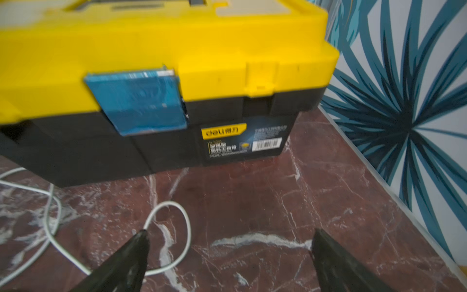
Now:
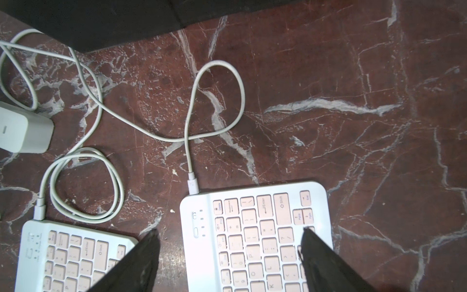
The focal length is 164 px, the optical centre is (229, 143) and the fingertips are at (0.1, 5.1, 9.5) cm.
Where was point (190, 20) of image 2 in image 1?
[159, 169]
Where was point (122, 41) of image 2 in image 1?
[101, 180]
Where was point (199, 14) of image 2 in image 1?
[166, 166]
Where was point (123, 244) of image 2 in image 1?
out of view
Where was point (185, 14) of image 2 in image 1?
[156, 165]
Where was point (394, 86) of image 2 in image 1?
[312, 222]
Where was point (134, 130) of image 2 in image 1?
[73, 267]
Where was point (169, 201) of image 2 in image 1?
out of view
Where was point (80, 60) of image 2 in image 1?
[55, 193]
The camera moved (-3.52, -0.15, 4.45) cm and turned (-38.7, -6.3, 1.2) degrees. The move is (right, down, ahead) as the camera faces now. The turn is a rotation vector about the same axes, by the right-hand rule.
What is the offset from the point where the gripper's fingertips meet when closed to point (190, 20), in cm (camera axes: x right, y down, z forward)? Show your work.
Match in image 1: (159, 169)
Lens distortion: small, but non-square pixels can throw off triangulation
Depth: about 17.3 cm
Right of the camera: about -4.1 cm
Down from the camera: about -12.2 cm
From the fingertips = (right, down, depth) - fingertips = (-4.1, -12.2, 17.3) - (0.1, 5.1, 9.5) = (-4.2, -17.3, 7.8) cm
Would closing now pinch that exact spot? no
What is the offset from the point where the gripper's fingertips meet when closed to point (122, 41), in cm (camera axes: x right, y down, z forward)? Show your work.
Match in image 1: (101, 180)
Lens distortion: small, but non-square pixels can throw off triangulation
Depth: about 18.4 cm
Right of the camera: about -12.0 cm
Down from the camera: about -10.8 cm
From the fingertips = (right, down, depth) - fingertips = (-12.0, -10.8, 18.4) - (0.1, 5.1, 9.5) = (-12.1, -15.9, 8.9) cm
Would closing now pinch that exact spot? no
